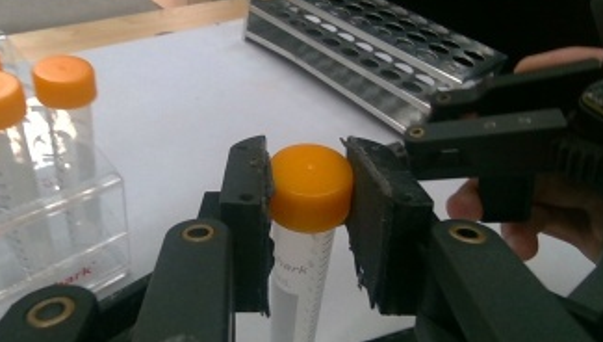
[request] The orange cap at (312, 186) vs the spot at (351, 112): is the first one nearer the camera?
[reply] yes
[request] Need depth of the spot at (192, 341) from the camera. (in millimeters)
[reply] The spot at (192, 341) sits about 49 mm away.
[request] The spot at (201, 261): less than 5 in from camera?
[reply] yes
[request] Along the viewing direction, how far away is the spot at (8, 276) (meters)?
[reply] Roughly 0.155 m from the viewpoint.
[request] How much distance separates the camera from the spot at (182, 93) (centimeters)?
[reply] The depth is 35.0 cm.
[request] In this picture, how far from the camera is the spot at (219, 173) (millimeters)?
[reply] It's roughly 287 mm from the lens.
